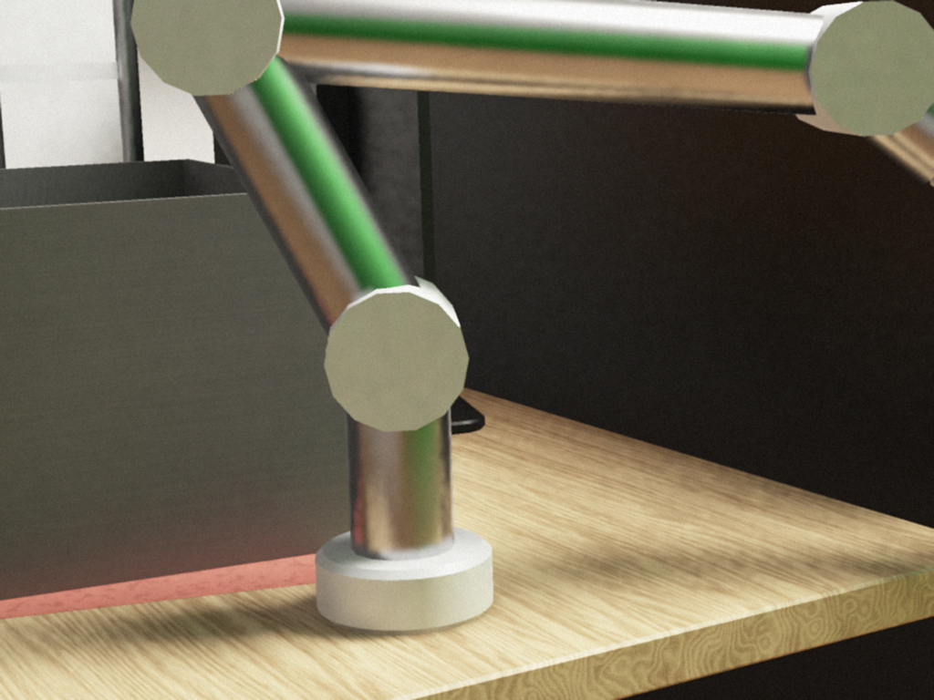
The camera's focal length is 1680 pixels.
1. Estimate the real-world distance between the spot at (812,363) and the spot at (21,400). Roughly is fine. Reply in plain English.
Somewhere around 63 cm.
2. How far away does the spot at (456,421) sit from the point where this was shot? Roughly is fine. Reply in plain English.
I'd estimate 133 cm.
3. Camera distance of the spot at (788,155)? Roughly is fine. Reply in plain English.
It's 130 cm away.
